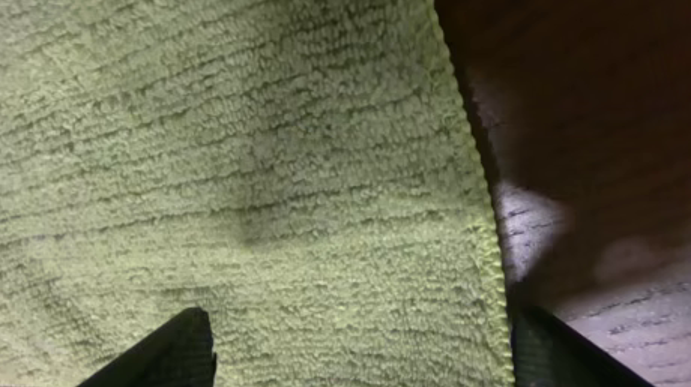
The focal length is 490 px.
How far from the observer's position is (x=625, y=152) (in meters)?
0.076

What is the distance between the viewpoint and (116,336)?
0.494ft

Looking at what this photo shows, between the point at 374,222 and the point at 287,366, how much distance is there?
0.174 feet

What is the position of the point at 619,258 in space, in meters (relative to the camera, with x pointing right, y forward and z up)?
(0.049, 0.085, -0.012)

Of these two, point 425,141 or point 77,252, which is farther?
point 77,252

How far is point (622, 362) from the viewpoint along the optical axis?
9.6 centimetres

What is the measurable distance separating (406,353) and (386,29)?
70 mm

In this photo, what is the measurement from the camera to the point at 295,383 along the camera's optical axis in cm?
12.8

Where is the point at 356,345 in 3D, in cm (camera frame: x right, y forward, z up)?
(0.3, 11.3, -3.5)

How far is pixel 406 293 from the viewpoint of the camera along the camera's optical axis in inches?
3.98

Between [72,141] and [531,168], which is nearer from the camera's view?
[531,168]

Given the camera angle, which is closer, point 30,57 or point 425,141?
point 425,141

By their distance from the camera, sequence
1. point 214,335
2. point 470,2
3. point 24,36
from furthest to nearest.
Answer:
point 214,335 > point 24,36 > point 470,2

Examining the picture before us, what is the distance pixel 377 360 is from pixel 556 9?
8.2 centimetres

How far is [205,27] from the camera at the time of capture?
0.088 metres

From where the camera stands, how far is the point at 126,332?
0.483 feet

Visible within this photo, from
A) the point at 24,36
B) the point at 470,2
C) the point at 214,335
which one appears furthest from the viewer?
the point at 214,335

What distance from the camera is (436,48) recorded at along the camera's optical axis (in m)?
0.075

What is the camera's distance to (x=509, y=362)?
99 mm

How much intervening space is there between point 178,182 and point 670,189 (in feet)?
0.311

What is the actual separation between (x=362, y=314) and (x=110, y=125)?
0.070 meters

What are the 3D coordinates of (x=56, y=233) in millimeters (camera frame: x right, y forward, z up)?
(-79, 136, -11)
